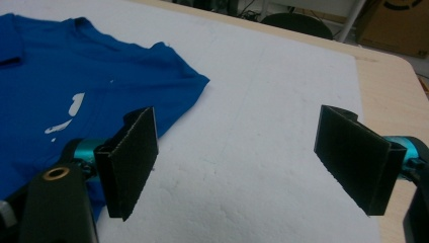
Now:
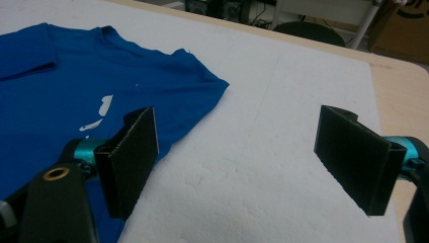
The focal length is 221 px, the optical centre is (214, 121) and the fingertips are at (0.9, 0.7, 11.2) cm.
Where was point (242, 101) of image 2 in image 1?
[223, 98]
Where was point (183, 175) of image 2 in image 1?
[158, 179]
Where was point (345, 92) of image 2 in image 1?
[330, 87]
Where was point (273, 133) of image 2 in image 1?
[255, 131]
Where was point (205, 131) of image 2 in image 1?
[184, 130]
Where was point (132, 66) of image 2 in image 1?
[106, 61]
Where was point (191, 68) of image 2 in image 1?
[171, 63]
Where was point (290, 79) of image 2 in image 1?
[274, 74]
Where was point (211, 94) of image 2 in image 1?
[190, 90]
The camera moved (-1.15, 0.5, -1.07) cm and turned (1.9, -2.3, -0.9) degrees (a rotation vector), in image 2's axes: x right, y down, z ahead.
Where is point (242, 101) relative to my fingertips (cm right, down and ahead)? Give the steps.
Same point in image 1: (223, 98)
Lens distortion: small
Without the rotation = (223, 98) rotated by (-1.9, 2.3, 0.9) degrees = (232, 106)
Disparity in x = 232 - 242 = -10 px
Pixels from centre = 232 - 214 = 18 px
Depth = (focal length × move right - pixels from centre × move ahead) / disparity = (221 × (-1.15) - 18 × (-1.07)) / (-10) = (-254.15 - (-19.26)) / (-10) = -234.89 / (-10) = 23.5 cm
Right of the camera = (x - centre x) × depth / focal length = (242 - 214) × 23.5 / 221 = 3.0 cm
Down from the camera = (y - centre y) × depth / focal length = (101 - 121) × 23.5 / 221 = -2.1 cm
Offset = (right, down, depth) - fingertips = (3.0, -2.1, 23.5) - (0.9, 0.7, 11.2) = (2.1, -2.8, 12.3) cm
Is that point where the fingertips would close? no
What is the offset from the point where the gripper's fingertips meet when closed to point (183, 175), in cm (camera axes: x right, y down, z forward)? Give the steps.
Same point in image 1: (158, 179)
Lens distortion: small
Without the rotation = (158, 179) rotated by (-1.9, 2.3, 0.9) degrees = (166, 185)
Disparity in x = 166 - 183 = -17 px
Pixels from centre = 166 - 214 = -48 px
Depth = (focal length × move right - pixels from centre × move ahead) / disparity = (221 × (-1.15) - (-48) × (-1.07)) / (-17) = (-254.15 - 51.36) / (-17) = -305.51 / (-17) = 18.0 cm
Right of the camera = (x - centre x) × depth / focal length = (183 - 214) × 18.0 / 221 = -2.5 cm
Down from the camera = (y - centre y) × depth / focal length = (175 - 121) × 18.0 / 221 = 4.4 cm
Offset = (right, down, depth) - fingertips = (-2.5, 4.4, 18.0) - (0.9, 0.7, 11.2) = (-3.4, 3.7, 6.8) cm
Is that point where the fingertips would close? no
